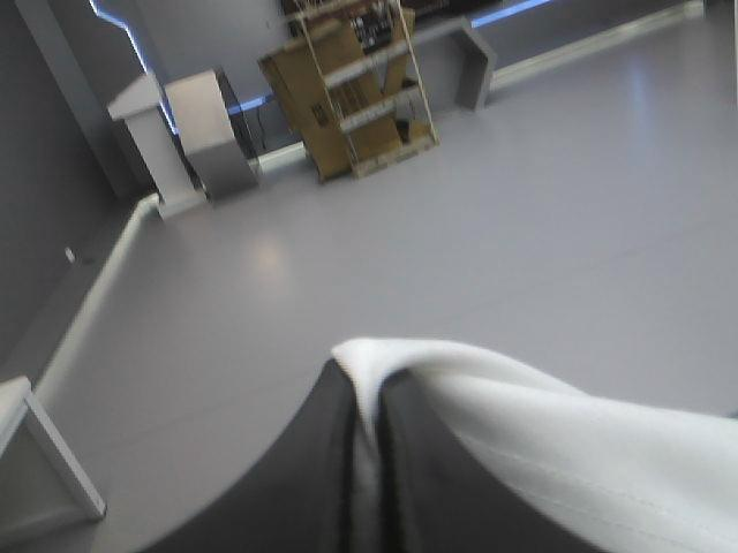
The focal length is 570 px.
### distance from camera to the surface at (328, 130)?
About 4.75 m.

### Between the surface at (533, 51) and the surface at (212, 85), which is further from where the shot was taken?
The surface at (533, 51).

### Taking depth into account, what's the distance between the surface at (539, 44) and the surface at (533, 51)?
About 0.09 m.

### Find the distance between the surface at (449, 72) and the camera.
About 5.60 m.

